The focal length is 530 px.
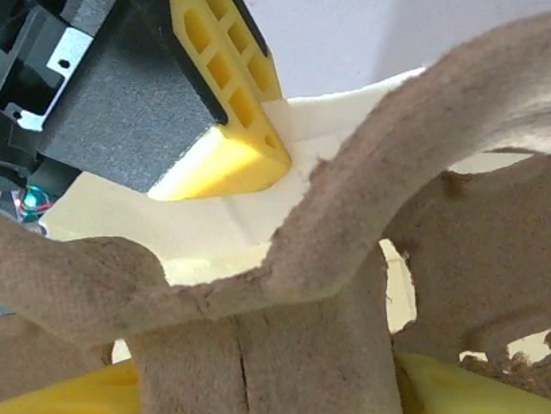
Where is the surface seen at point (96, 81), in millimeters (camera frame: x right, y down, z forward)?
(-45, -31, 131)

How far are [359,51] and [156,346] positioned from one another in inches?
16.12

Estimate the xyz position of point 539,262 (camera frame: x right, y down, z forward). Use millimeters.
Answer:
(45, 9, 89)

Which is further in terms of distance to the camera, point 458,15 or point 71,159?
point 458,15

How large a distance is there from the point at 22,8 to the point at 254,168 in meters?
0.071

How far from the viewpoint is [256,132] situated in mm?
147

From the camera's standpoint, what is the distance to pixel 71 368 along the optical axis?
0.089 m

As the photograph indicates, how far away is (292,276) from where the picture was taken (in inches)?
2.38

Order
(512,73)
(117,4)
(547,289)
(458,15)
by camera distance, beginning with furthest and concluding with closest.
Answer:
(458,15) → (117,4) → (547,289) → (512,73)

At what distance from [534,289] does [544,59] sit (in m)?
0.045

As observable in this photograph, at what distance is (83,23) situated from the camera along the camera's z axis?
12.5 centimetres

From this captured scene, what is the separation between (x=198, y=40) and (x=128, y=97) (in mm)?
24

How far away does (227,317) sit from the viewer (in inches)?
2.50

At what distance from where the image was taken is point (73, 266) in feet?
0.203

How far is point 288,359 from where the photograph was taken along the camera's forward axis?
64mm

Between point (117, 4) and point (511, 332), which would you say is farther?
point (117, 4)

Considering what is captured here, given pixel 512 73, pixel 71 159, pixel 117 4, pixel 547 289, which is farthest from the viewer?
pixel 71 159

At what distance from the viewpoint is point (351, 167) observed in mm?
61

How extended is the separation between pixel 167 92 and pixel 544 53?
0.296 ft

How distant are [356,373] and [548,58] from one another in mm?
43

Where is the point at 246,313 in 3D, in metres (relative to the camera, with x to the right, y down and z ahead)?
(-0.003, 0.013, 0.064)

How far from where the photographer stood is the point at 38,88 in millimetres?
146

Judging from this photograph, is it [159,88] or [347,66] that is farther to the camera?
[347,66]
